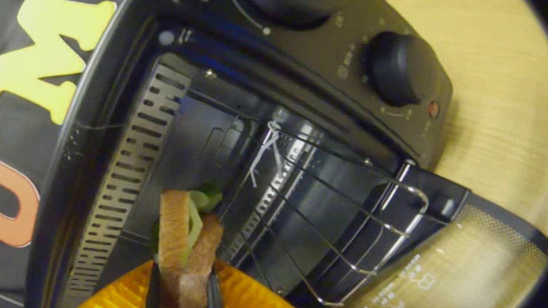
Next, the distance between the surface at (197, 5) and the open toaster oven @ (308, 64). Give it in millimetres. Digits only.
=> 43
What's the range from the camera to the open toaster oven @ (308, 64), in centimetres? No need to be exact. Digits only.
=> 9
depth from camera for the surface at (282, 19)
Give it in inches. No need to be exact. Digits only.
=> 3
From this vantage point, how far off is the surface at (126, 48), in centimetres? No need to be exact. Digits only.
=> 7
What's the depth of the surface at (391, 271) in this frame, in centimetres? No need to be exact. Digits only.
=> 14
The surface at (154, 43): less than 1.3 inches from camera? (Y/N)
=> N
